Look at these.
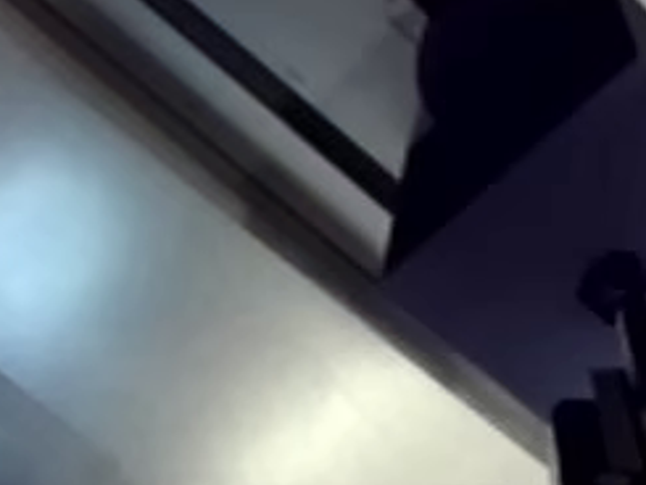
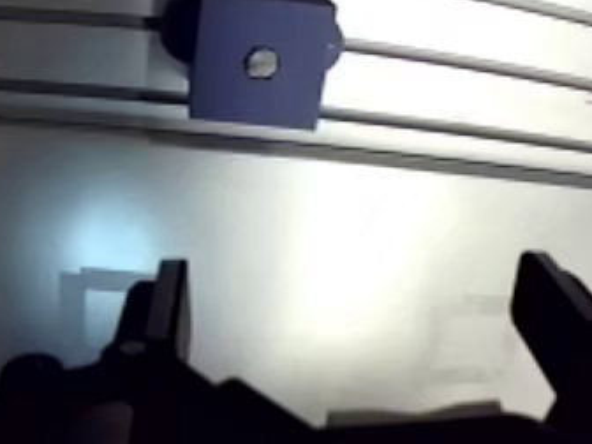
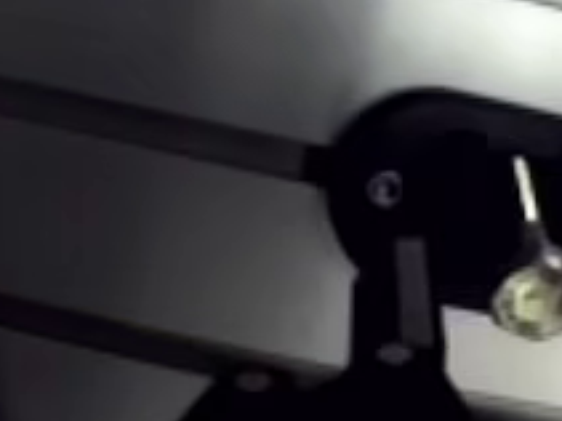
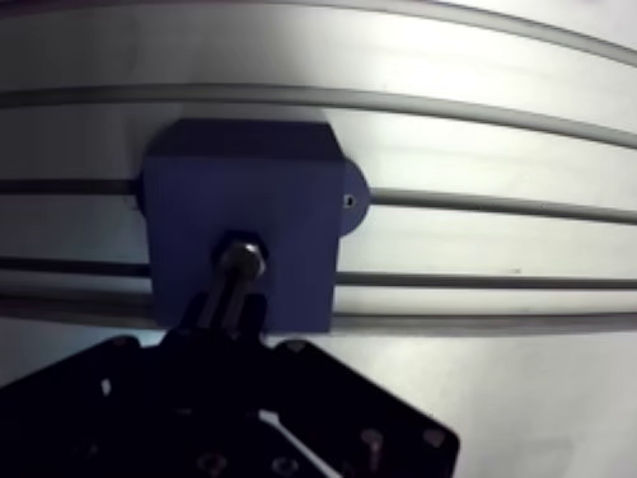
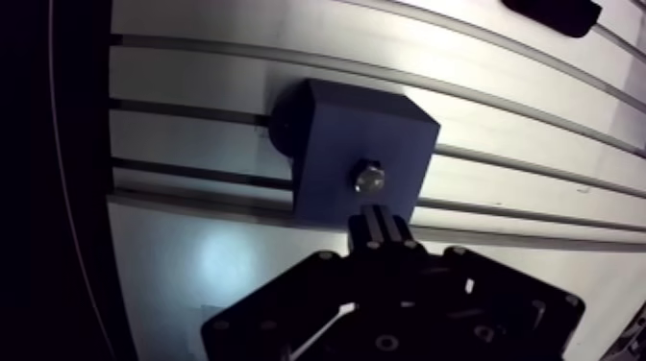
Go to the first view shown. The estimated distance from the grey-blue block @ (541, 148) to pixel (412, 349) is 0.116 m.
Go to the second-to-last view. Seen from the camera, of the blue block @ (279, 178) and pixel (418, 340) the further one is pixel (418, 340).
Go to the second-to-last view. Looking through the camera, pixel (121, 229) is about 0.252 m away.
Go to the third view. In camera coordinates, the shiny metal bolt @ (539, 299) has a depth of 0.173 m.
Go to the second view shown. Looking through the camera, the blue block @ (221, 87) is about 0.371 m away.
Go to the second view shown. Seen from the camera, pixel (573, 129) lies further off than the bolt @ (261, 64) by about 0.129 m.
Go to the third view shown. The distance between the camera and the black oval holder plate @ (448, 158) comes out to 0.209 m.
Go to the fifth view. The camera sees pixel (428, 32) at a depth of 0.242 m.
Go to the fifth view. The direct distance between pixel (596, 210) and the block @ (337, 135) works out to 0.347 m.
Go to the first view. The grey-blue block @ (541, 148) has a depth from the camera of 0.197 m.
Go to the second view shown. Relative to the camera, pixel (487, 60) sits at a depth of 0.466 m.
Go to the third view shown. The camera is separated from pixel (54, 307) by 0.239 m.
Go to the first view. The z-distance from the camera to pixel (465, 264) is 0.212 m.
